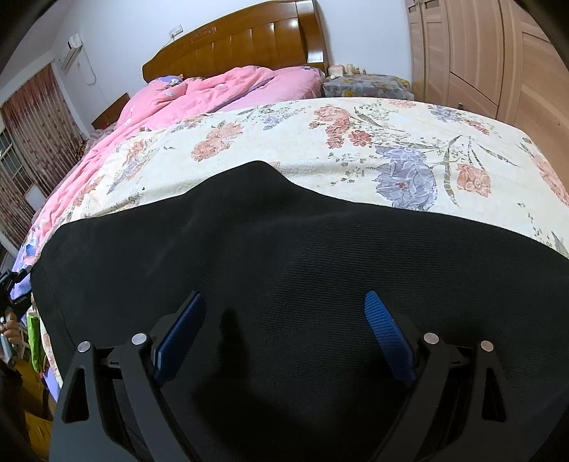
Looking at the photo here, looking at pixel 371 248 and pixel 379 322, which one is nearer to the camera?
pixel 379 322

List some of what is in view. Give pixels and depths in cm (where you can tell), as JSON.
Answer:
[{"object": "wooden headboard", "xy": [242, 43]}, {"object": "wardrobe", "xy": [498, 53]}, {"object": "black pants", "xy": [285, 277], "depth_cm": 12.3}, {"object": "rumpled pink quilt", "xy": [213, 89], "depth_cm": 92.6}, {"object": "floral bedspread", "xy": [356, 142], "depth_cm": 22.3}]

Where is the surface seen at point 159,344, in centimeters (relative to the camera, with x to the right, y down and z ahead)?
(-4.6, 4.0, 6.2)

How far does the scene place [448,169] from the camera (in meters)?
0.170

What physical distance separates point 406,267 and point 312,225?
63mm

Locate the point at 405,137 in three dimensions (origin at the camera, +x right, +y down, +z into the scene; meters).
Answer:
(0.141, -0.116, 0.212)

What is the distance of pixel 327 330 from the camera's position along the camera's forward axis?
10.3 cm

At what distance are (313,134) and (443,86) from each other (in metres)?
0.885

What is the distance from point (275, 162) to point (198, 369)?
20.9cm

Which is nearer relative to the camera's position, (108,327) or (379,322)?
(379,322)

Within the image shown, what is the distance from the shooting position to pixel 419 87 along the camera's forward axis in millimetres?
926

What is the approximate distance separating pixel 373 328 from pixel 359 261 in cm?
3.9

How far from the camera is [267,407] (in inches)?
3.30

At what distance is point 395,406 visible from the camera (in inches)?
2.85

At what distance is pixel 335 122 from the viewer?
26.1cm

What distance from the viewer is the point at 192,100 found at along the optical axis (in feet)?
2.813

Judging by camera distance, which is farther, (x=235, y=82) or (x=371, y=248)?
(x=235, y=82)

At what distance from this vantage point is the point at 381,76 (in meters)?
1.094
